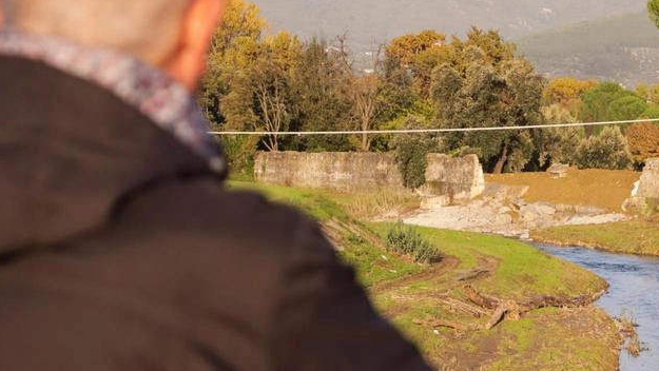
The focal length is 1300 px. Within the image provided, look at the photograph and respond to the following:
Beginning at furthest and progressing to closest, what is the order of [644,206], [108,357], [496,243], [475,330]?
[644,206]
[496,243]
[475,330]
[108,357]

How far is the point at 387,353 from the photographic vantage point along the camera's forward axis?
154 cm

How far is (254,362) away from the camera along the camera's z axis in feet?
5.05

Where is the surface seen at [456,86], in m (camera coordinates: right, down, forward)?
(6.00, -4.67, 61.45)

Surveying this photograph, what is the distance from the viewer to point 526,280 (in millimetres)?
33430

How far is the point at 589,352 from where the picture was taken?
2549 centimetres

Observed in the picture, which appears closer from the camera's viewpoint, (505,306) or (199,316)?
(199,316)

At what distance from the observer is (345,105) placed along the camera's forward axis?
6853 centimetres

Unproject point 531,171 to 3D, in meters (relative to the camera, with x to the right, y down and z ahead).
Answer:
(9.95, -0.70, 63.56)

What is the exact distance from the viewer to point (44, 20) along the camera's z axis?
1.70 metres

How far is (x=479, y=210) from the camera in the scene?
55518 mm

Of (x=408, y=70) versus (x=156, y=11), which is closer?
(x=156, y=11)

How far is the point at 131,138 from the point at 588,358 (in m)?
24.1

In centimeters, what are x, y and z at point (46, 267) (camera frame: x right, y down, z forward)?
(-34, 10, 155)

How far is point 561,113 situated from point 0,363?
70859mm

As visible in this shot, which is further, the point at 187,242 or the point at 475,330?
the point at 475,330

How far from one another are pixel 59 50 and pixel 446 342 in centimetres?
2399

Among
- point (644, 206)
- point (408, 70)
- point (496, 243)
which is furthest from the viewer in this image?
point (408, 70)

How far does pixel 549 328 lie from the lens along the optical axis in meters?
28.0

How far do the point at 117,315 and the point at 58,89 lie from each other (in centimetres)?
29

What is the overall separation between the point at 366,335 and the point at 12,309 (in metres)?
0.42

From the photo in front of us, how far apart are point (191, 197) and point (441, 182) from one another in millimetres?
57277

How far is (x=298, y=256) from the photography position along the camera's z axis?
5.06 feet
